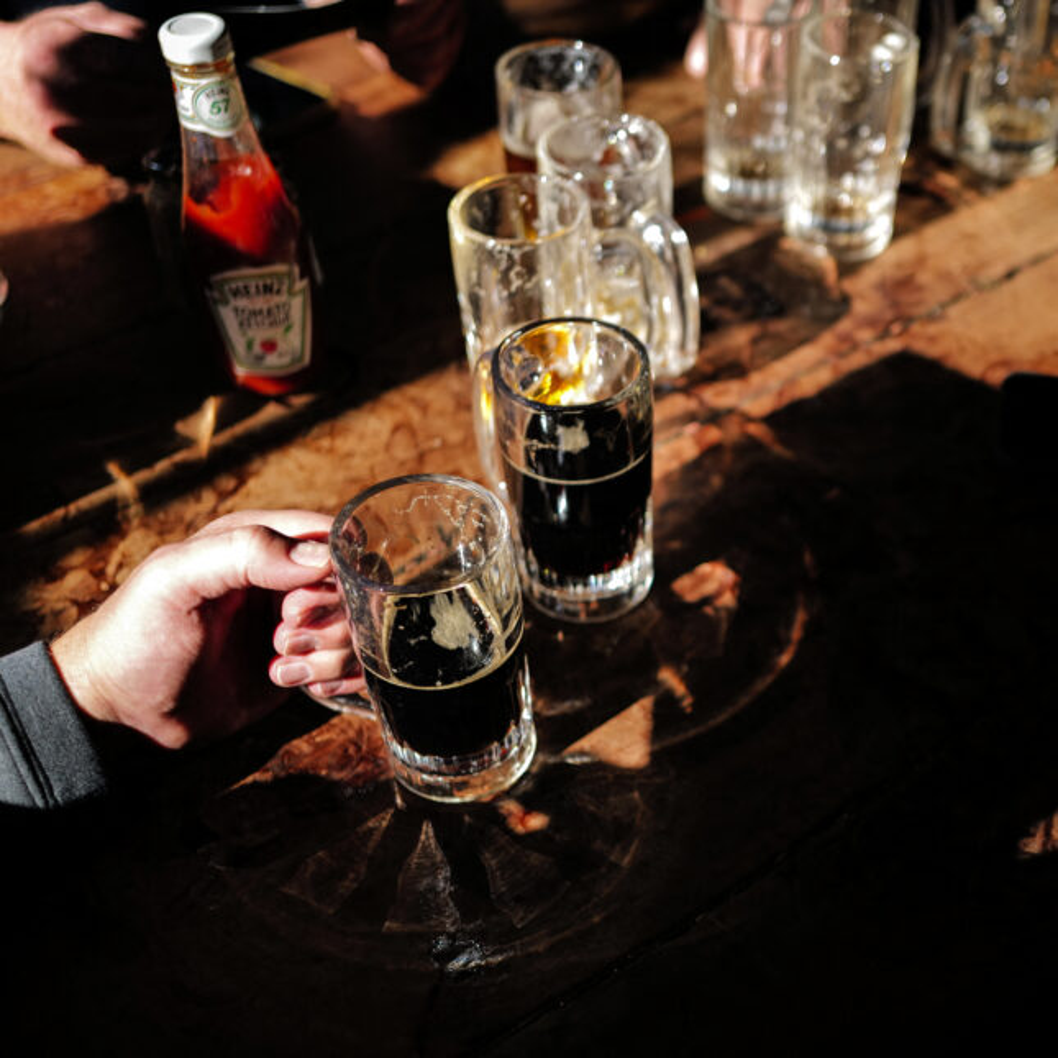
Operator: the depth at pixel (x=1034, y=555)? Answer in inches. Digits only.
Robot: 33.3
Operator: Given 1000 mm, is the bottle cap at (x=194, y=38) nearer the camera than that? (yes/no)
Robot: yes
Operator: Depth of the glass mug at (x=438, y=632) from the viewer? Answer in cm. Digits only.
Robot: 73.7
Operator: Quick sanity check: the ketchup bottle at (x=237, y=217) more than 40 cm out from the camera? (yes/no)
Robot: yes
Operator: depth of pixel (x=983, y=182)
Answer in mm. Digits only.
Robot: 1087
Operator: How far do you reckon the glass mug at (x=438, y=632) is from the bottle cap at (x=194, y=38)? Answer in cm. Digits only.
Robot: 29.2
